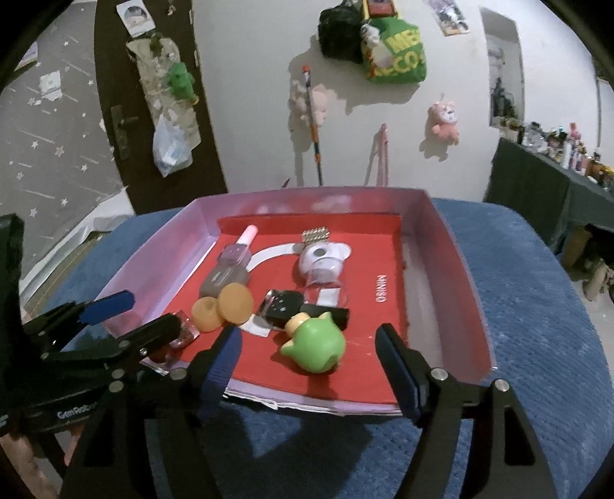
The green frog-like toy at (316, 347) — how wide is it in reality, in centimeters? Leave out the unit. 4.2
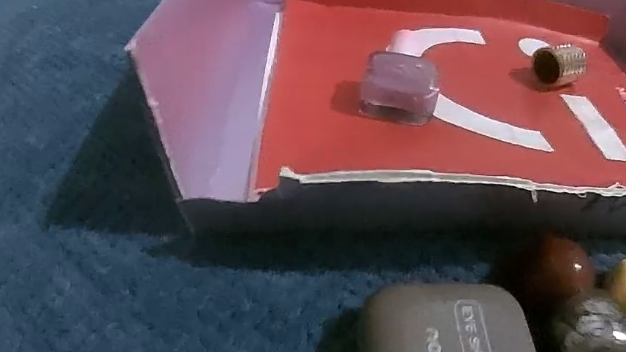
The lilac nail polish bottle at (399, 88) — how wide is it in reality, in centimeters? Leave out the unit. 3.4
